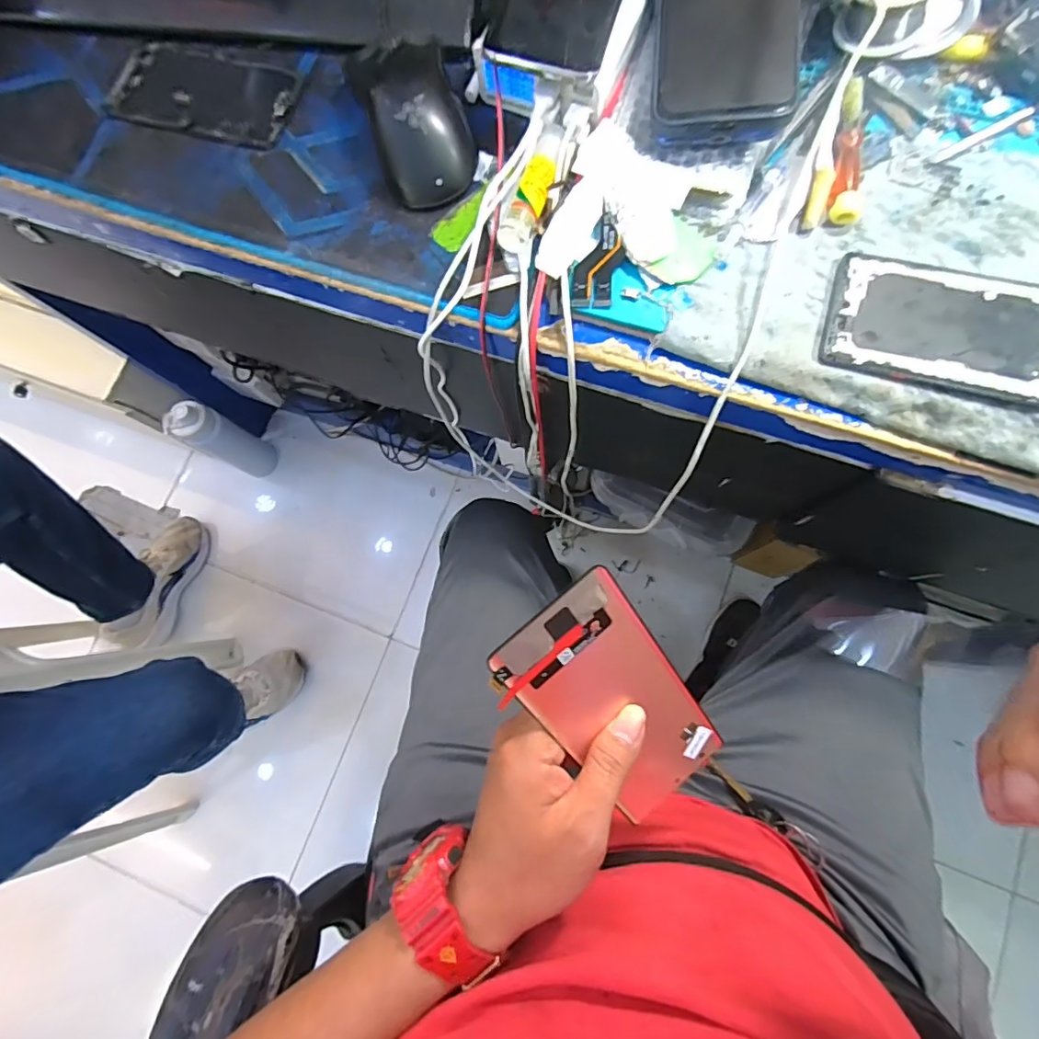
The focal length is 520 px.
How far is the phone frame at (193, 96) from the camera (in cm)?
37.6
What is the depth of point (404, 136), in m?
0.330
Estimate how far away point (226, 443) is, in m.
1.022
